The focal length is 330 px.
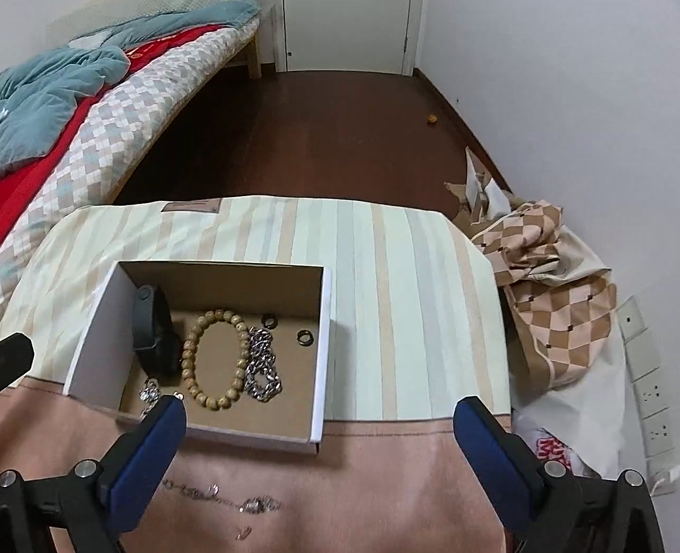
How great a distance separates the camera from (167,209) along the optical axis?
0.351m

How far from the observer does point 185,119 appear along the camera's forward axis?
145.6cm

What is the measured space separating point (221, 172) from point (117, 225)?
89.8 cm

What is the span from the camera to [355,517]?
186 mm

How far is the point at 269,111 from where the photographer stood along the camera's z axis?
4.894 ft

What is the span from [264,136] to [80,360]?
4.417 feet

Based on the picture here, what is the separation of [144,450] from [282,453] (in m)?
0.168

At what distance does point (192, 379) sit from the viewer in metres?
0.238

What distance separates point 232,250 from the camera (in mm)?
322

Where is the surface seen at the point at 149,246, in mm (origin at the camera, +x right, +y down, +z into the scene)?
(-212, -38, 321)

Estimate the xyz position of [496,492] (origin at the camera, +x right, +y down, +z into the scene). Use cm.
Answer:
(4.5, 5.8, 6.8)

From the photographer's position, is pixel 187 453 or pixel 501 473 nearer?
pixel 501 473

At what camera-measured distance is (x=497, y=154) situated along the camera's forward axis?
3.712ft

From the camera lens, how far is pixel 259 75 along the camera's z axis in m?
1.828

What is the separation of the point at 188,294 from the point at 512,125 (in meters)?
1.211

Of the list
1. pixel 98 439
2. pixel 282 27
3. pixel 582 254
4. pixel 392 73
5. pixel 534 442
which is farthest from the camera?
pixel 392 73

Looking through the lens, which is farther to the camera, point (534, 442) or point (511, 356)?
point (511, 356)
